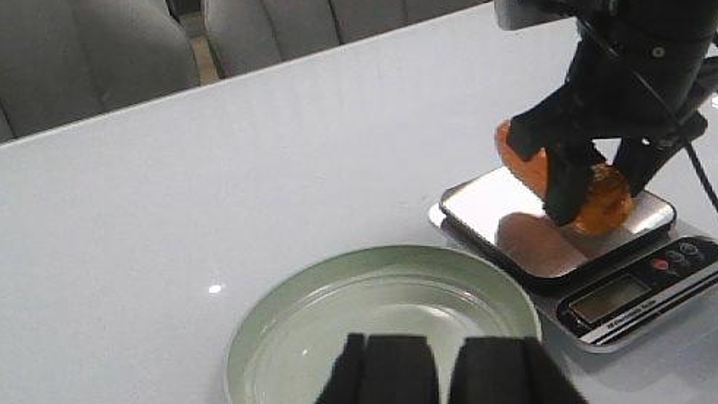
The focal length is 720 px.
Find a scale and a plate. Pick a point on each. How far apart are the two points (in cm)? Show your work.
Scale: pixel (610, 287), depth ≈ 48.1 cm
Plate: pixel (448, 296), depth ≈ 50.8 cm
Gap in the image plane ≈ 10.9 cm
Depth gap = 50.8 − 48.1 = 2.7 cm
Distance = √(gap in the image plane² + depth gap²) = √(10.9² + 2.7²) = 11.2 cm
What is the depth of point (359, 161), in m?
0.700
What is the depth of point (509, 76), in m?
0.840
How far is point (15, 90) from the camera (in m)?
1.022
